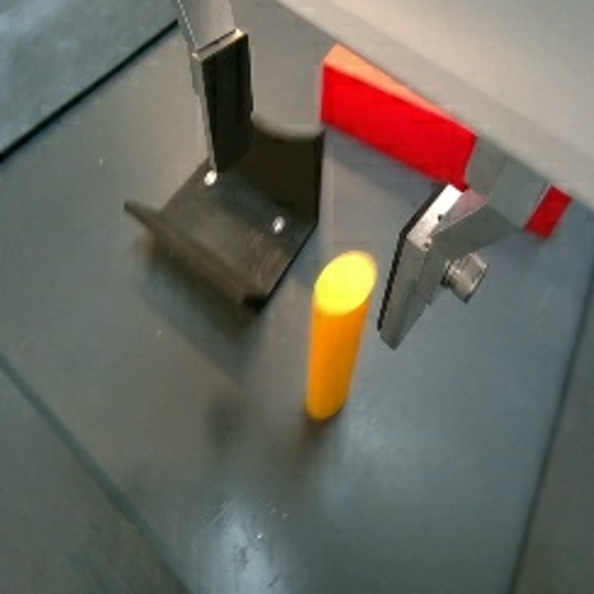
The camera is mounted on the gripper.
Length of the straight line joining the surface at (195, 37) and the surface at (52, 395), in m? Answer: 0.223
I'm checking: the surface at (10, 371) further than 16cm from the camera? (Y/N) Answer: Y
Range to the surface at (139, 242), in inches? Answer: 12.9
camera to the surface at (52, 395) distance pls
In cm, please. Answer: 26.6
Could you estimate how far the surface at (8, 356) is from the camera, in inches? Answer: 11.0
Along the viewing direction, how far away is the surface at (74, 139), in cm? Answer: 38.4
